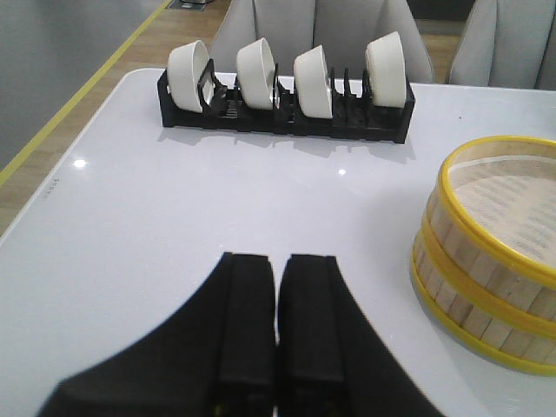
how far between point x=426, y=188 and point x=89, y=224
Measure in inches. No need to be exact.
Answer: 18 inches.
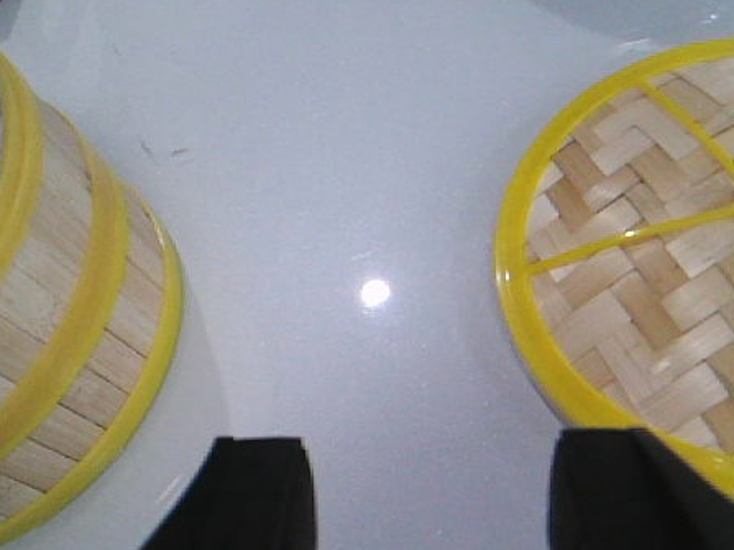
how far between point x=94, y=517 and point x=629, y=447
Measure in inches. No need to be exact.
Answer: 13 inches.
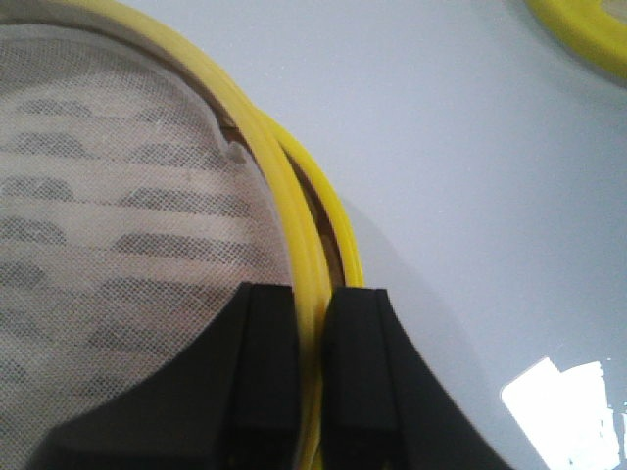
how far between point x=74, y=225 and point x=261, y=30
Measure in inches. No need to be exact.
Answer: 7 inches.
